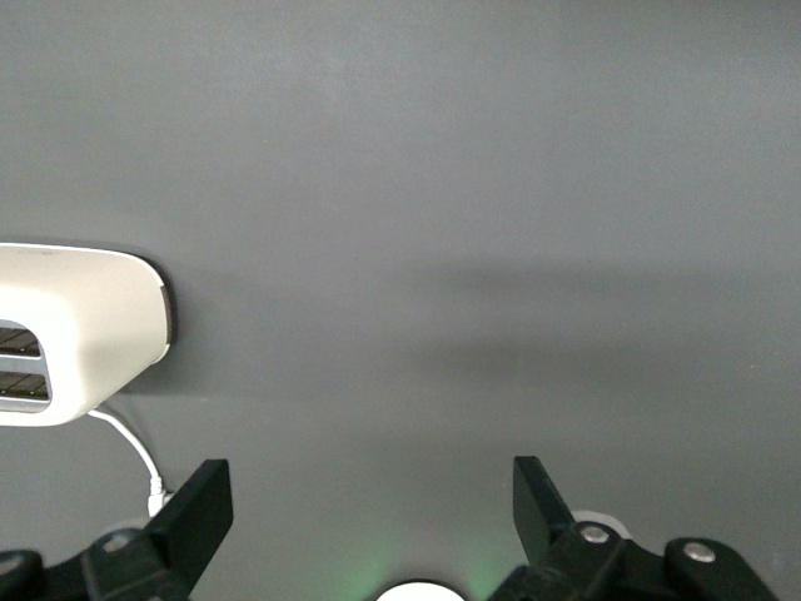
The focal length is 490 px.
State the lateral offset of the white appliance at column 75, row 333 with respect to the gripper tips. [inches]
About 10.3 in to the left.
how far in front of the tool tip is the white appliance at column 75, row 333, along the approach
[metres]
Around 0.236 m forward.
